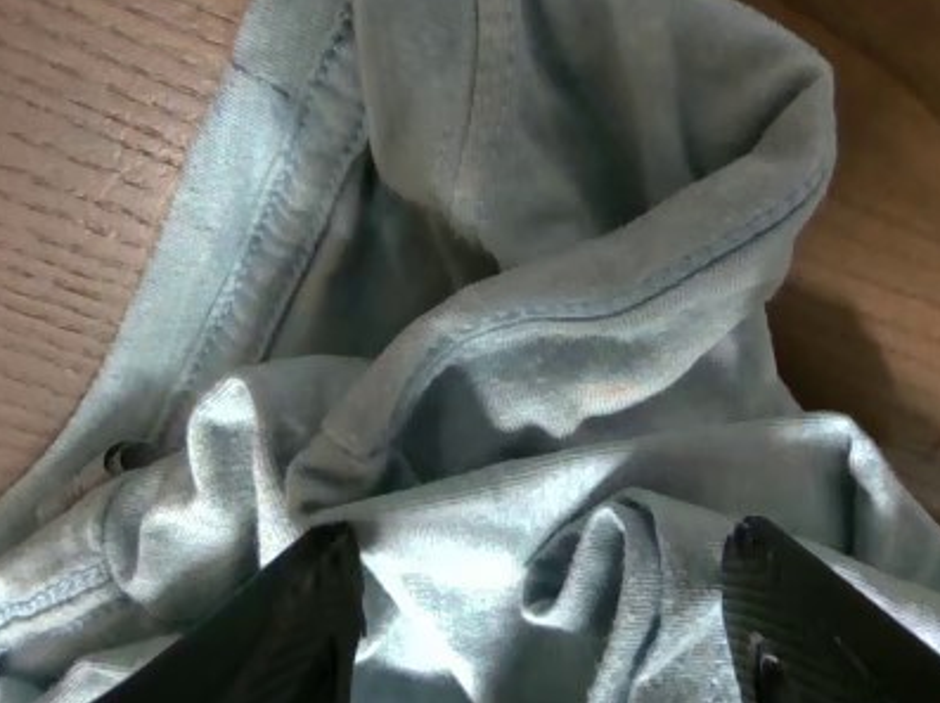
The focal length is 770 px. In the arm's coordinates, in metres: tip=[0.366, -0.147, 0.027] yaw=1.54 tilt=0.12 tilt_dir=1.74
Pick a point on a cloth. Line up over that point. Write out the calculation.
Cloth: pixel (439, 353)
Going straight down, the gripper lands at: (530, 514)
Gap right in the image ≈ -0.011 m
Gap up in the image ≈ 0.024 m
Image right, in the arm's axes = (cos(yaw), sin(yaw)) = (cos(1.54), sin(1.54)) = (0.031, 1.000)
Image up, in the arm's axes = (-sin(yaw), cos(yaw)) = (-1.000, 0.031)
Move = gap right × image right + gap up × image up = -0.011 × (0.031, 1.000) + 0.024 × (-1.000, 0.031) = (-0.024, -0.010) m
Target = tip + move = (0.366, -0.147) + (-0.024, -0.010) = (0.342, -0.157) m
Distance to move = √((-0.024)² + (-0.010)²) = 0.026 m
Lined up before moving (within 0.02 m)? 0.026 ≥ 0.02, so no
